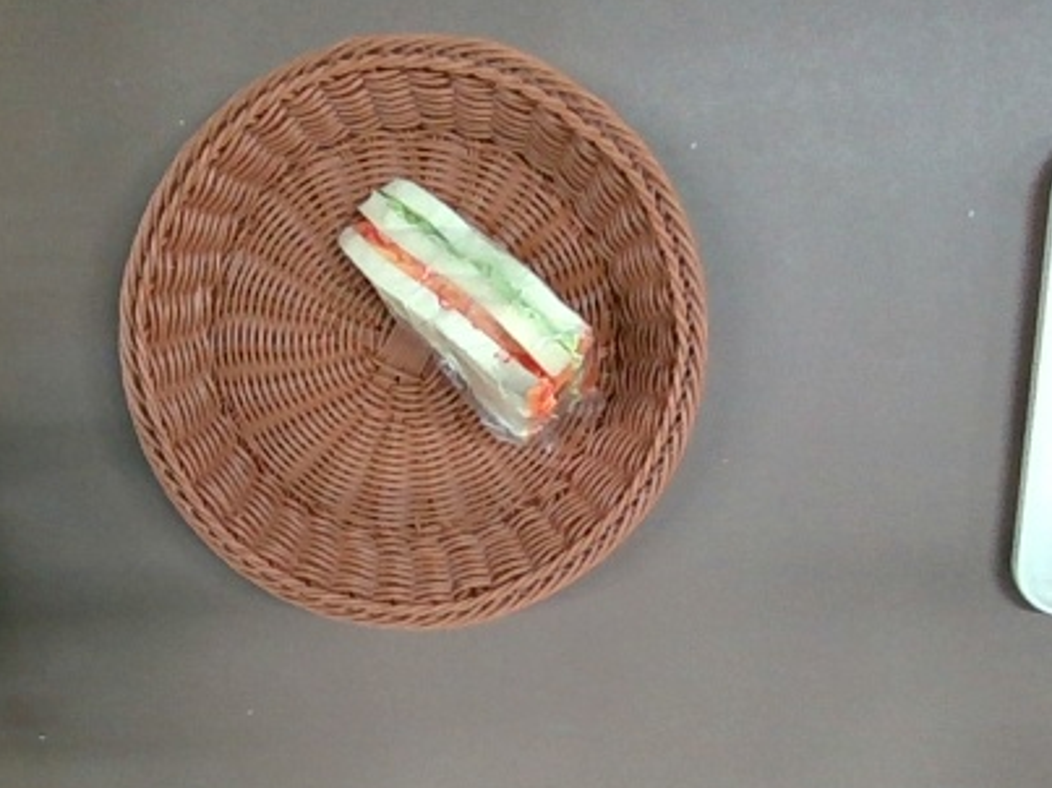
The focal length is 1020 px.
1. For a 0.04 m opening, is the sandwich near [507, 337] narrow enough?
no
2. How wide is the orange-brown wicker basket near [309, 437], so I know how far to open the claw? Roughly is fine.
0.29 m
3. Depth comparison between the orange-brown wicker basket near [309, 437] and the sandwich near [507, 337]: which is farther?
the orange-brown wicker basket
4. how long the sandwich near [507, 337] in real life
Roughly is fine.
0.15 m
